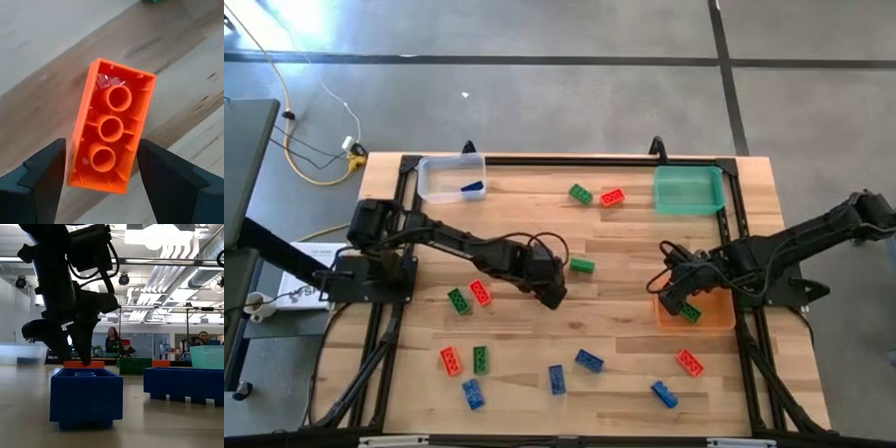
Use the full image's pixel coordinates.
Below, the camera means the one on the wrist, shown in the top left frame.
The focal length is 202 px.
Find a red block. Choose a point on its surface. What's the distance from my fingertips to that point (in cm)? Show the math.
Where the fingertips would meet: at (105, 149), depth ≈ 11.0 cm
Red block: at (111, 124), depth ≈ 10.3 cm
Forward = object depth - fingertip depth = 10.3 - 11.0 = -0.7 cm
Right of the fingertips ≈ 0.3 cm
Down from the fingertips ≈ -1.4 cm
Distance = √(forward² + right² + down²) = √((-0.7)² + 0.3² + (-1.4)²) = 1.6 cm
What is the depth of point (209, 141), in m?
0.141
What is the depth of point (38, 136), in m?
0.122
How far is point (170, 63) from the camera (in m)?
0.131
